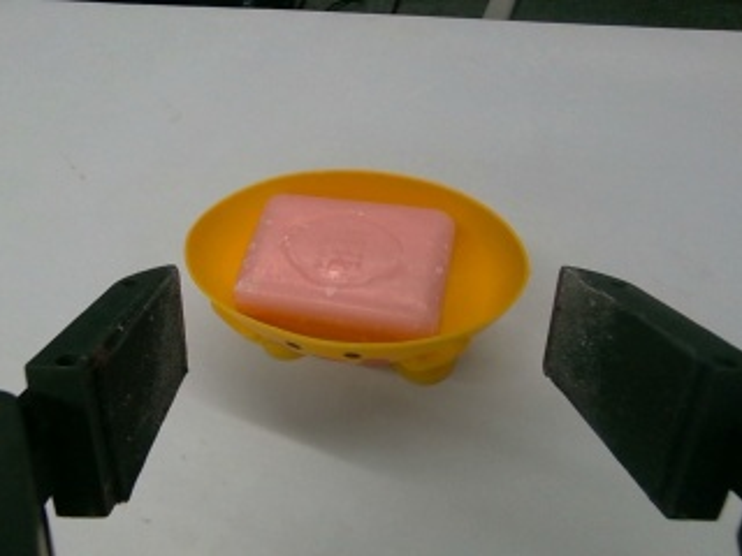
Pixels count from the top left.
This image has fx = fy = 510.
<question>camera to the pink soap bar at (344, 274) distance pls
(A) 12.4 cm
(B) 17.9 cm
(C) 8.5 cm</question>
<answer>(B)</answer>
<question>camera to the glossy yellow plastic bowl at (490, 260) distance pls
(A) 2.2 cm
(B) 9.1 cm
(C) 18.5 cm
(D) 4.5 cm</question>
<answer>(C)</answer>
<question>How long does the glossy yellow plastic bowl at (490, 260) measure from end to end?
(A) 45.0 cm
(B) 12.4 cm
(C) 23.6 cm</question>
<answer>(B)</answer>
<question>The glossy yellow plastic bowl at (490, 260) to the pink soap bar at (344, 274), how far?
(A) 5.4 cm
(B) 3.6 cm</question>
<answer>(A)</answer>
